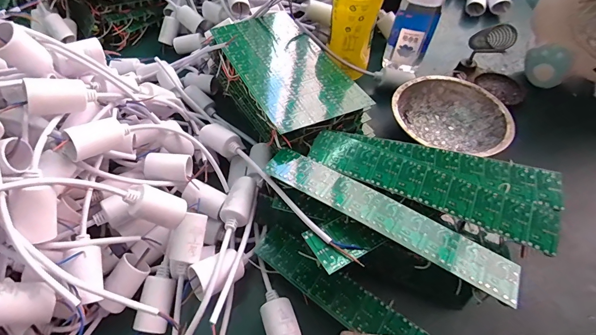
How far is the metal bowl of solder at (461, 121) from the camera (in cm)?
41.2
